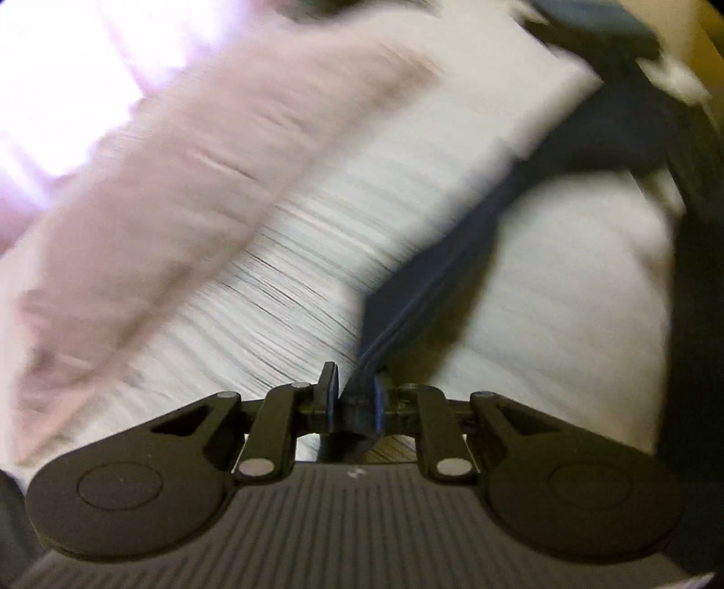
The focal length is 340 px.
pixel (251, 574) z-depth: 0.035 metres
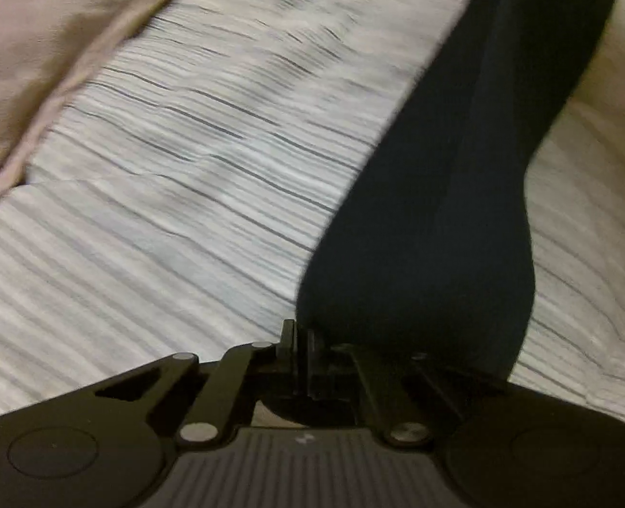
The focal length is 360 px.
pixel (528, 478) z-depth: 0.043 metres
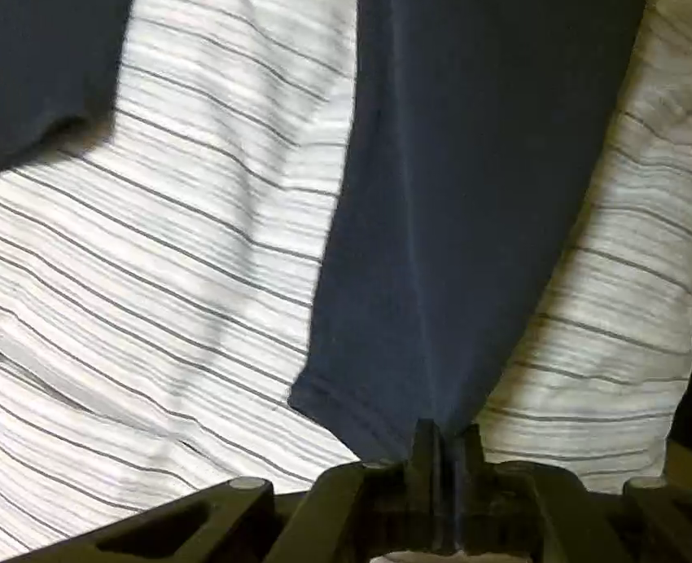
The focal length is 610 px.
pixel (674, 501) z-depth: 0.077 metres
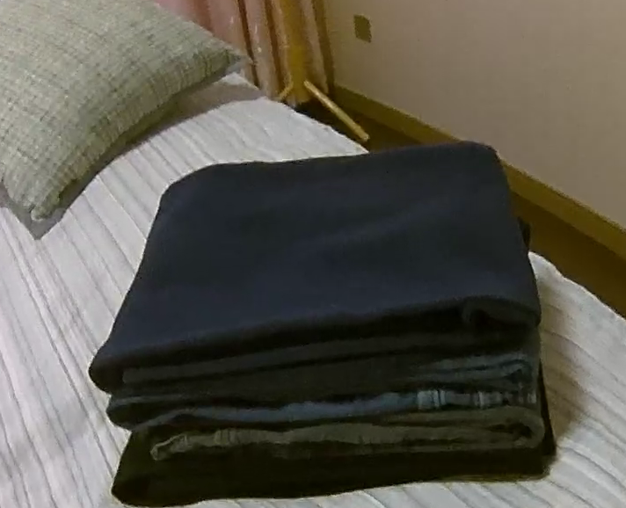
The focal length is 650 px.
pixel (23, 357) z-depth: 0.677 metres
